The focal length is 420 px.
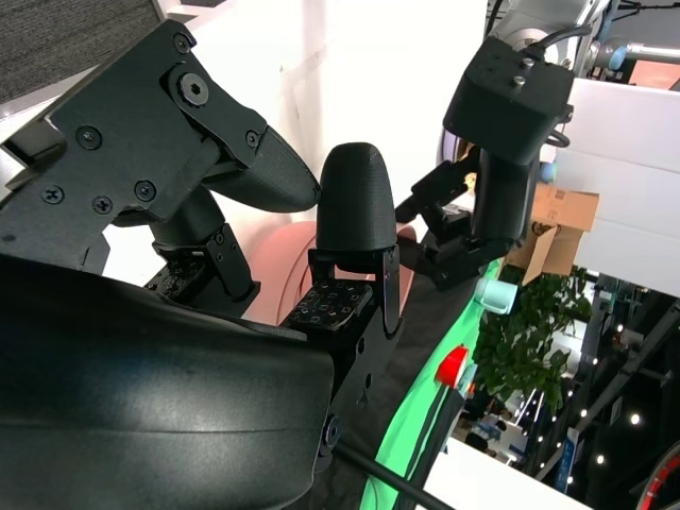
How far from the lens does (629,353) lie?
5.336 meters

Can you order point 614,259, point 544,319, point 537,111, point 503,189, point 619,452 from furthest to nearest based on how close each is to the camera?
point 619,452, point 544,319, point 614,259, point 503,189, point 537,111

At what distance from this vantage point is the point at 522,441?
5854 mm

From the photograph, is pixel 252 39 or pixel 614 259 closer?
pixel 252 39

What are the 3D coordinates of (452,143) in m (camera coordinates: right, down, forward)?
(0.184, -0.191, 0.704)

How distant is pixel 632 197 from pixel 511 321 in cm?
197.5

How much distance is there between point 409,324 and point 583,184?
5.034 feet

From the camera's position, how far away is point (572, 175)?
200.4 cm

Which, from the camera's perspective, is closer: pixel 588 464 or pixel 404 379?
pixel 404 379

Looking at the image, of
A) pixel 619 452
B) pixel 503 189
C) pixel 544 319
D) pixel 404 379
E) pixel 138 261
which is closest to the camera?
pixel 138 261

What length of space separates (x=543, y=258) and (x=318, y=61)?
6.183 feet

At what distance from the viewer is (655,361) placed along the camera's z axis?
17.189 ft

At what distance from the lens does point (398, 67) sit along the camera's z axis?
0.500 metres

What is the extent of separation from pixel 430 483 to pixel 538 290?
8.307ft

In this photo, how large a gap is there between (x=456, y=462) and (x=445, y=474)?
0.086 meters

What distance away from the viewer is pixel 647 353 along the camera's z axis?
5180 mm

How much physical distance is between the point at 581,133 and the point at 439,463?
1.591 meters

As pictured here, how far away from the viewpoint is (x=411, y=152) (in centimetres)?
63.1

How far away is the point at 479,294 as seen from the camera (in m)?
1.055

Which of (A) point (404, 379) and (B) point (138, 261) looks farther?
(A) point (404, 379)

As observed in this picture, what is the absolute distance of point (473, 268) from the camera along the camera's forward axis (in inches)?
12.66

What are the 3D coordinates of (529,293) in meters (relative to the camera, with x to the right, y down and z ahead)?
(1.666, 0.323, 3.725)

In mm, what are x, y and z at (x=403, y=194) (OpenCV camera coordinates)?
(95, -99, 664)
